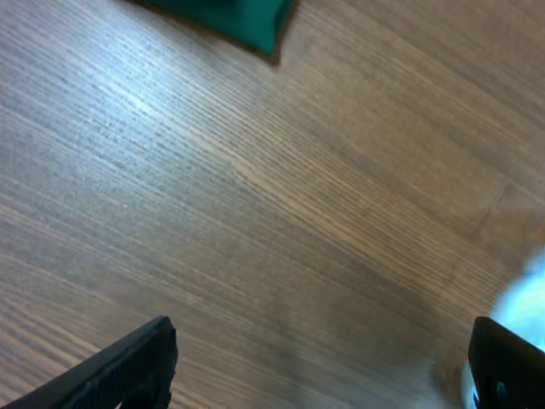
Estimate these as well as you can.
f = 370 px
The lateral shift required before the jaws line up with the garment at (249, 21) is 4 cm to the left.
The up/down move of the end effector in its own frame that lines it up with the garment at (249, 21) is 7 cm up.
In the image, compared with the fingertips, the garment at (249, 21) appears higher.
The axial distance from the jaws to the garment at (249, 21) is 15 cm.
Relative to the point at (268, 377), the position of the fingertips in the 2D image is higher.
